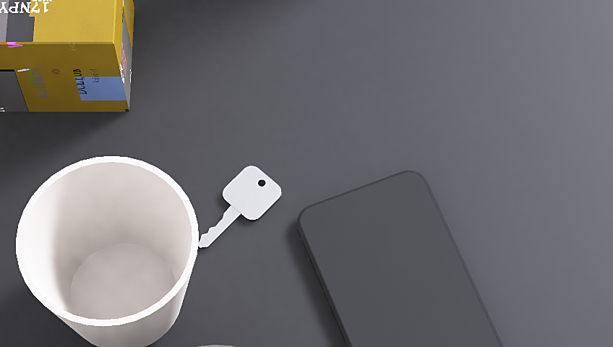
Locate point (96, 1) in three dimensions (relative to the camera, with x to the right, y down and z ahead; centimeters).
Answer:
(-10.4, -8.5, 86.6)

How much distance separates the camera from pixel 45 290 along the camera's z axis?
0.829 meters

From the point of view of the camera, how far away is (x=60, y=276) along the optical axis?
0.868 meters

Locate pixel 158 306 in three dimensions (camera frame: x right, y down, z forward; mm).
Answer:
(-68, 61, 802)

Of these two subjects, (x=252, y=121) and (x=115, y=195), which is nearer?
(x=115, y=195)

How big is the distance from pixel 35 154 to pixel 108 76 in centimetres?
6.4

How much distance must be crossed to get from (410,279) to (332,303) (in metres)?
0.042

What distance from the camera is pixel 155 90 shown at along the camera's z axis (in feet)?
3.059

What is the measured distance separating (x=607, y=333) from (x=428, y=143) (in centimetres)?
13.6

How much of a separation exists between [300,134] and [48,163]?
0.133 m

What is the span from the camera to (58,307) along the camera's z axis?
0.833m

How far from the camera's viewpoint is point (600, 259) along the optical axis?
89.2 centimetres

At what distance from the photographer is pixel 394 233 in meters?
0.890

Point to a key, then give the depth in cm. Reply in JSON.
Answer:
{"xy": [244, 202], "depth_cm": 90.2}

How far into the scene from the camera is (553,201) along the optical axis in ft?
2.970

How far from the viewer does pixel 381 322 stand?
2.856 feet

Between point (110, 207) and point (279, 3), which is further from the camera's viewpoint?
point (279, 3)
